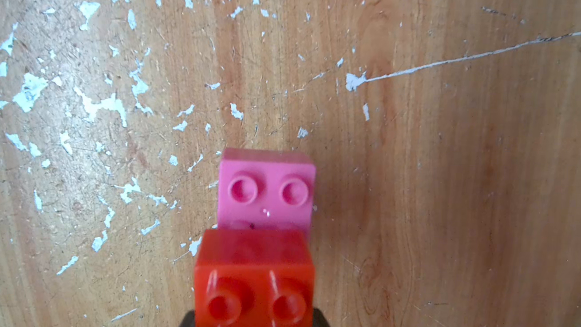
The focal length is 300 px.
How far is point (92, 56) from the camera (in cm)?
17.8
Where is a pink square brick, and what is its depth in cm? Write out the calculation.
Pixel: (267, 181)
Edges: (218, 187), (313, 194)
Apparent size = sqrt((313 - 218)**2 + (194 - 187)**2) = 95 px
True size ~ 2.8 cm
Depth = focal length * true size / apparent size = 300 * 2.8 / 95 = 8.8 cm
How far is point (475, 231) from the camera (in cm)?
22.5
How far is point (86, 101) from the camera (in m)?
0.18
